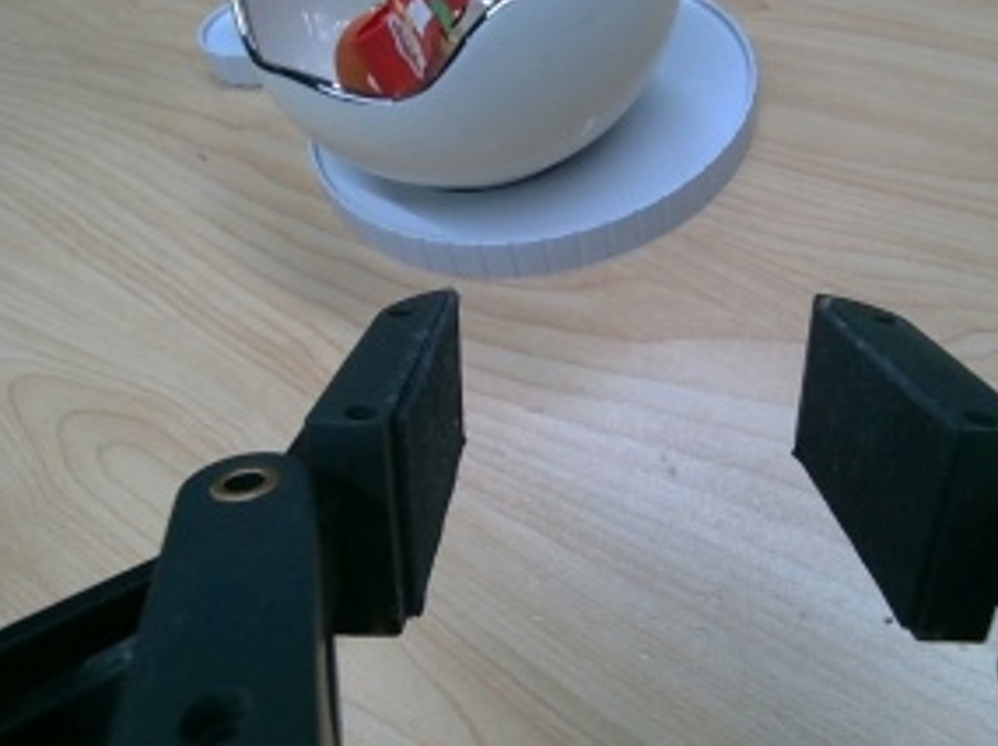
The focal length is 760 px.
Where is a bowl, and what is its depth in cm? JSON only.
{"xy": [541, 78], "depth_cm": 19.5}
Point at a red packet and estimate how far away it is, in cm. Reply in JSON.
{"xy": [397, 36], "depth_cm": 23.1}
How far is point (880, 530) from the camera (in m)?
0.085
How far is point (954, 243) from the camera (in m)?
0.231
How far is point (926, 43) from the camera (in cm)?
29.2
